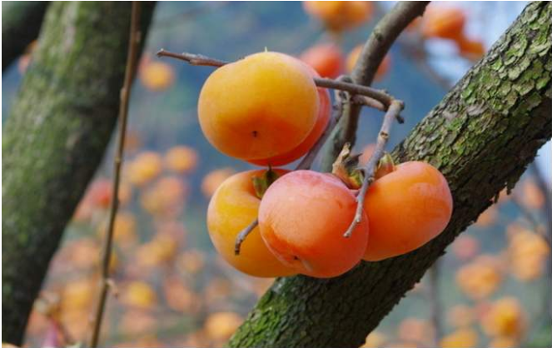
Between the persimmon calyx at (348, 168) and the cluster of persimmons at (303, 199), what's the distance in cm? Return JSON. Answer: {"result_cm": 5.1}
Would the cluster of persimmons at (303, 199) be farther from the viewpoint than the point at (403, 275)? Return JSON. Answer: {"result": false}
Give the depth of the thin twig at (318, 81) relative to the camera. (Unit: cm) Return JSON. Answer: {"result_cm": 69.4}
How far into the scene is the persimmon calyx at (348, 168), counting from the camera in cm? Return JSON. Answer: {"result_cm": 66.4}
